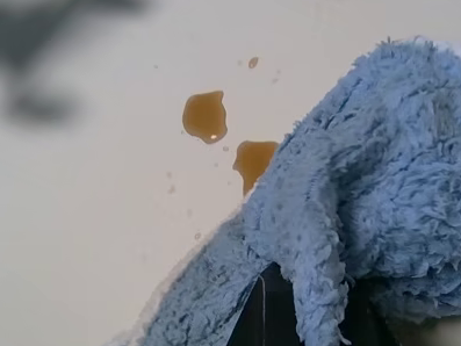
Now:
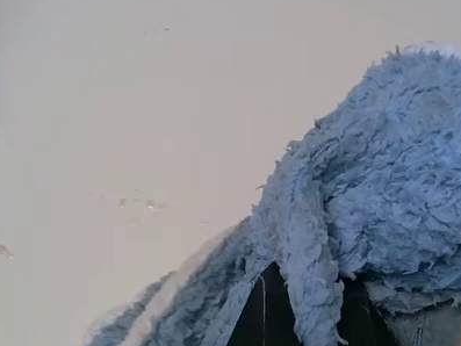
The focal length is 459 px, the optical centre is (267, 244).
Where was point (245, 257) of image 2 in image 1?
moved
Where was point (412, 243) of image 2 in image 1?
moved
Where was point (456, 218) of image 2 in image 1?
moved
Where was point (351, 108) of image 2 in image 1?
moved
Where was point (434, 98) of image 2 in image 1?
moved
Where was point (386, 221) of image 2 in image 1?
moved
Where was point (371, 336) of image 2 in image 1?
on the gripper
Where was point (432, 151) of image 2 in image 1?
moved
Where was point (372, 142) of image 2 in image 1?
moved
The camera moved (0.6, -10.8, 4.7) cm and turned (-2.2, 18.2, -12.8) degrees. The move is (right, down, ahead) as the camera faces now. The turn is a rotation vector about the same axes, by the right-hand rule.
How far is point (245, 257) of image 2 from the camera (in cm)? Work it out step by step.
Same point in image 1: it moved, so can't triangulate
Estimated depth ≈ 11.8 cm
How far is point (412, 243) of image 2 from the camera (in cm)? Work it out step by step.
Same point in image 1: it moved, so can't triangulate
Estimated depth ≈ 10.7 cm
